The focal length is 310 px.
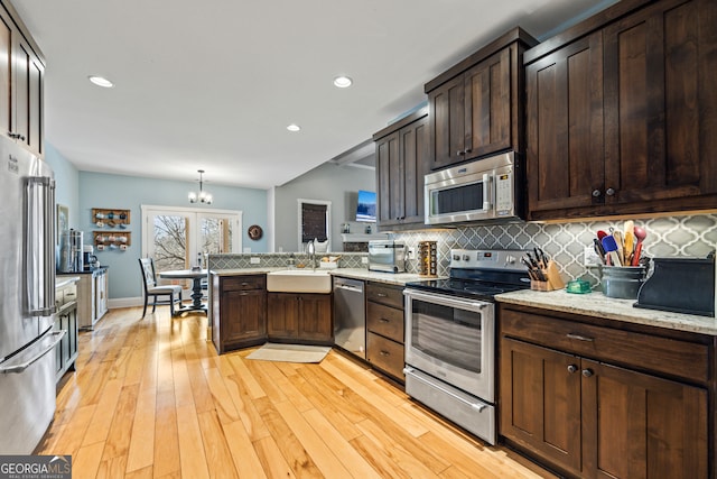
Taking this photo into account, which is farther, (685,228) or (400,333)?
(400,333)

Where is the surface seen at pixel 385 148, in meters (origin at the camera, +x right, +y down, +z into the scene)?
(0.29, -0.95, 3.22)

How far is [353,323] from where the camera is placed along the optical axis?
310 cm

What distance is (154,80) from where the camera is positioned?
8.43 feet

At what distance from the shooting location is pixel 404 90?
9.22 ft

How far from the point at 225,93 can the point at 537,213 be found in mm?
2753

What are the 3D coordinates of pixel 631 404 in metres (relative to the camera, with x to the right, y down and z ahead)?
(1.14, 0.69, 1.30)

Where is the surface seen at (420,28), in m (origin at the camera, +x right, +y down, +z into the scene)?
(0.40, -1.36, 2.00)

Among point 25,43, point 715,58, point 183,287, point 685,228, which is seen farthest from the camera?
point 183,287

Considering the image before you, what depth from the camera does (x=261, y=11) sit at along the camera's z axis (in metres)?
1.83

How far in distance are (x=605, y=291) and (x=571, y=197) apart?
54 cm

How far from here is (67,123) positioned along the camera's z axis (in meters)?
3.49

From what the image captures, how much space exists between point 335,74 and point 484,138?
131 cm

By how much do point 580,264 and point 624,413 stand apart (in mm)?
935

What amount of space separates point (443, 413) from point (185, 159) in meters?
5.03

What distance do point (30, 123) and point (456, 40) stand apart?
2885mm

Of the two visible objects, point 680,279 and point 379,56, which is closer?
point 680,279

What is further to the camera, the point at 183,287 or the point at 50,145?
the point at 183,287

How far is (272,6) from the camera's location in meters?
1.79

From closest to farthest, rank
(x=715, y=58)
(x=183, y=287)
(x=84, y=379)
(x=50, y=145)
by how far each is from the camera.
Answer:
(x=715, y=58) → (x=84, y=379) → (x=50, y=145) → (x=183, y=287)

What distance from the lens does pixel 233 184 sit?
22.8 feet

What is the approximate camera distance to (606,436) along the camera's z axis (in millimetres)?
1363

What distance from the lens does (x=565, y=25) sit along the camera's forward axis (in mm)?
2029
